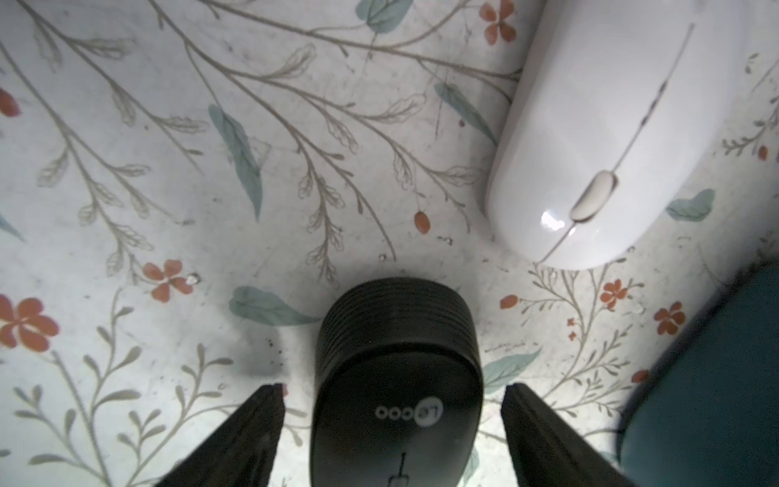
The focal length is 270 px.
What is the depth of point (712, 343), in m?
0.119
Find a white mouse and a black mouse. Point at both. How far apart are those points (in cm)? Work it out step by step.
White mouse: pixel (607, 138), depth ≈ 7.8 cm
Black mouse: pixel (396, 404), depth ≈ 8.0 cm
Gap across the image ≈ 9.4 cm
Depth gap = 8.0 - 7.8 = 0.2 cm
Distance = sqrt(gap across the image^2 + depth gap^2) = sqrt(9.4^2 + 0.2^2) = 9.4 cm
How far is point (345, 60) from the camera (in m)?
0.089
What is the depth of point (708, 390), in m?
0.112
